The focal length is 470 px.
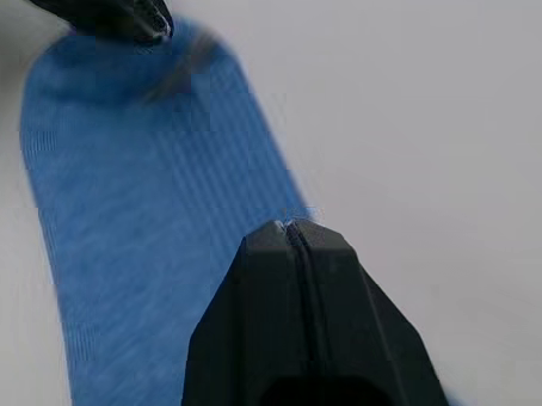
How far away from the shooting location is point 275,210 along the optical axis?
0.139 m

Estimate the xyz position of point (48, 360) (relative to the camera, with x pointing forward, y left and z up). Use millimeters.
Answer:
(113, 55, -39)

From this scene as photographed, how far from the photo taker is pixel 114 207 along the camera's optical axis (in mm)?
138

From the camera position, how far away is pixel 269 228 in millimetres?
91

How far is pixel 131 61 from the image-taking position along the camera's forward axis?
6.52 inches

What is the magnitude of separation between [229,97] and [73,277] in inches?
3.16

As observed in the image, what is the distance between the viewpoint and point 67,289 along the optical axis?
124mm

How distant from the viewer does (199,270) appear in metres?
0.128

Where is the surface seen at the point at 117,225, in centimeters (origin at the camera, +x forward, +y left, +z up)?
(13.5, 4.5, -0.7)

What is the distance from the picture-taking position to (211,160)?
14.8 cm

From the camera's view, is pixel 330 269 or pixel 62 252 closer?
pixel 330 269

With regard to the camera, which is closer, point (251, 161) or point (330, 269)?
point (330, 269)

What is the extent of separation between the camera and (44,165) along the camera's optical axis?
5.73 inches

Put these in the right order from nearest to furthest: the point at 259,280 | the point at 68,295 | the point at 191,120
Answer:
the point at 259,280, the point at 68,295, the point at 191,120

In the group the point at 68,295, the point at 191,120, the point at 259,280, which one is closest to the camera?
the point at 259,280

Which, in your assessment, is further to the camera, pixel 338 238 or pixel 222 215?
pixel 222 215

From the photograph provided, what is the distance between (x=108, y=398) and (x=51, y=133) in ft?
0.291

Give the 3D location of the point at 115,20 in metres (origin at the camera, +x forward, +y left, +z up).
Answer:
(0.141, 0.049, 0.057)

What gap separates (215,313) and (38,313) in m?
0.074

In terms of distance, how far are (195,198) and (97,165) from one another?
0.114 feet

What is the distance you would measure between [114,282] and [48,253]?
0.022 m

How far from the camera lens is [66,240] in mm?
132
